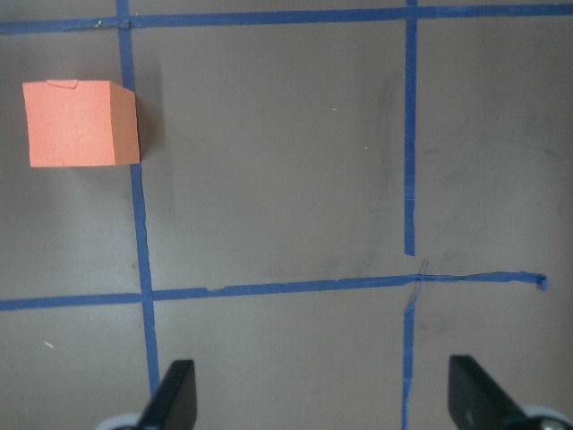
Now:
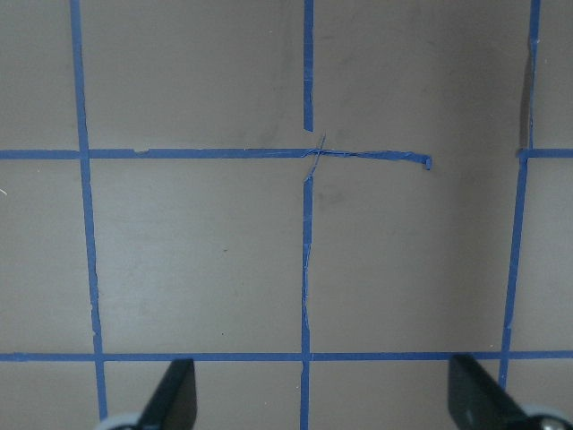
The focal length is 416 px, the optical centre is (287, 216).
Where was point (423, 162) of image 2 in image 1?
[538, 282]
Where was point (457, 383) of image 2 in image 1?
on the gripper
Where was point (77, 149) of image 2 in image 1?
[138, 291]
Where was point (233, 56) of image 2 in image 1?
[322, 177]
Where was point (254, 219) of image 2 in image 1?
[348, 357]
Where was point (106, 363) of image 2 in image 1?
out of view
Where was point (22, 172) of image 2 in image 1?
[72, 321]
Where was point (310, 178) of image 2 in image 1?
[411, 307]
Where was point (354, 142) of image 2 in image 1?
[462, 265]
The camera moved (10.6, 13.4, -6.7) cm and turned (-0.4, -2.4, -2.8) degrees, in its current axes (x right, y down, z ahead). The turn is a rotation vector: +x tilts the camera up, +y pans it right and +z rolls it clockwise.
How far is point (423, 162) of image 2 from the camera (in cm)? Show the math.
In image 1: (538, 282)
Lens distortion: small
Corrected for the turn = (538, 282) rotated by (0.4, 2.4, 2.8) degrees = (558, 294)
Parallax in x = 558 - 423 = 135 px
Pixels from centre = 558 - 287 = 271 px
Depth = (focal length * move right - pixels from centre * move ahead) / parallax = (416 * 10.6 - 271 * (-6.7)) / 135 = (4409.6 - (-1815.7)) / 135 = 6225.3 / 135 = 46.1 cm
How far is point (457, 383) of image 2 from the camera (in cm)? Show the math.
In image 1: it moves with the camera, so can't triangulate
Depth ≈ 13.7 cm
